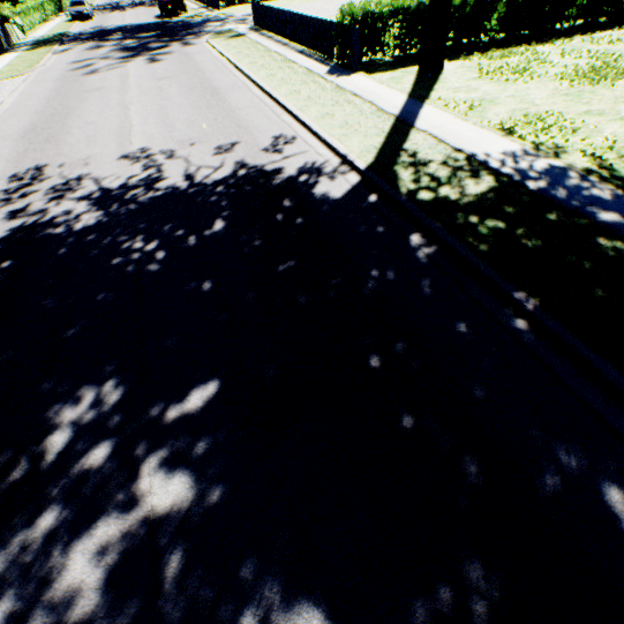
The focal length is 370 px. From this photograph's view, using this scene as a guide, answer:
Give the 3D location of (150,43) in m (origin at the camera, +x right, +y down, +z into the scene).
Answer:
(-9.87, -16.37, 21.81)

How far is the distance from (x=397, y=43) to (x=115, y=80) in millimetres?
11725

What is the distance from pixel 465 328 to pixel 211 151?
730cm

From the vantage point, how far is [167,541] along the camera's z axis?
2.91 meters

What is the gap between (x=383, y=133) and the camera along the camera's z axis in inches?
339

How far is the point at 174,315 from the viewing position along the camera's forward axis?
476cm

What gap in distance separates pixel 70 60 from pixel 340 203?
22.4m

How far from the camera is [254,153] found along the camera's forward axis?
8.50 m

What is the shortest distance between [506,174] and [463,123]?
2.71 meters

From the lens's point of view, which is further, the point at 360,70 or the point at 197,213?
the point at 360,70

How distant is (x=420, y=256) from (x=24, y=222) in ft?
23.8

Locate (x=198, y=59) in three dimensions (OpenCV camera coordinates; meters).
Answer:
(-5.42, -12.04, 17.19)

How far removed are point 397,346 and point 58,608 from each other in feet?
12.1

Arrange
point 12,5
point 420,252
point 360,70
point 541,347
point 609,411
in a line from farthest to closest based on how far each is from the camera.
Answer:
point 12,5 > point 360,70 > point 420,252 > point 541,347 > point 609,411

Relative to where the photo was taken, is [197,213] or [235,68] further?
[235,68]

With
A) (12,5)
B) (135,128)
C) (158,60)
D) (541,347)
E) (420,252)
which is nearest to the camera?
(541,347)

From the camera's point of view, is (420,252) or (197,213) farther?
(197,213)

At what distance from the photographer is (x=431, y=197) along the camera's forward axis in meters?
6.35

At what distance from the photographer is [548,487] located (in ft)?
10.2

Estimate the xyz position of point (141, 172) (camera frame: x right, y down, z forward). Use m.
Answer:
(-3.86, -3.16, 8.11)

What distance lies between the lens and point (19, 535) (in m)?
2.98

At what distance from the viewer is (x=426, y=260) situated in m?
5.34

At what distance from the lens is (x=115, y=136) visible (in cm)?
993
